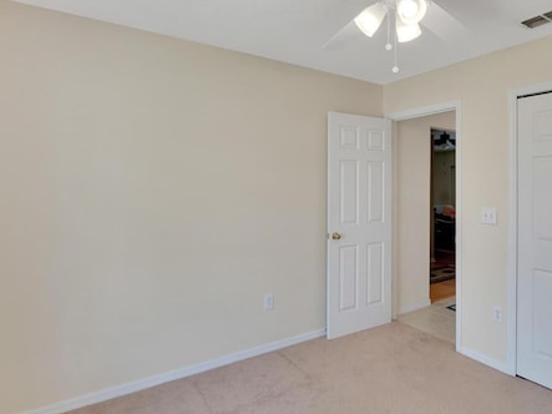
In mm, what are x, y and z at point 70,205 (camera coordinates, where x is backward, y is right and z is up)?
(-2418, -1235, 15)

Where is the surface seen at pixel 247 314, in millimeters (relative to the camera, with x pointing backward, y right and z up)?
(-3033, -216, -859)

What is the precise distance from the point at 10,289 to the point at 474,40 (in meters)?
3.31

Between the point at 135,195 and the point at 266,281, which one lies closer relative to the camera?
the point at 135,195

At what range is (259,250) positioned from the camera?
307 cm

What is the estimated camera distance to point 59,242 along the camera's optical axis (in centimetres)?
240

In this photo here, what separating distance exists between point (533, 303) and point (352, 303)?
1.49 m

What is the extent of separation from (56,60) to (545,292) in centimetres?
347

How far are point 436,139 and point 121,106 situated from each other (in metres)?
5.36

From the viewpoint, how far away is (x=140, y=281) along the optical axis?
104 inches

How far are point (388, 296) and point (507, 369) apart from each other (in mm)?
1237

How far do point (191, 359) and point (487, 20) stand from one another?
3.05m

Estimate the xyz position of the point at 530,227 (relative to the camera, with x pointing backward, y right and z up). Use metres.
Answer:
(-2.45, 1.80, -0.15)

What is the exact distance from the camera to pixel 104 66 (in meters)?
2.49

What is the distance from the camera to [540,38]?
2.33 metres

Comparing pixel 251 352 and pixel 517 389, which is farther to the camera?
pixel 251 352

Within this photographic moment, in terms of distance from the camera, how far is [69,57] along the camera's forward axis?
2.39 m

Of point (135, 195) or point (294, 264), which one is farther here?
point (294, 264)

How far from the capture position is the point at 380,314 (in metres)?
3.59

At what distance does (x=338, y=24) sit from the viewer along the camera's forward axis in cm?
229

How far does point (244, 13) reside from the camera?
7.35ft
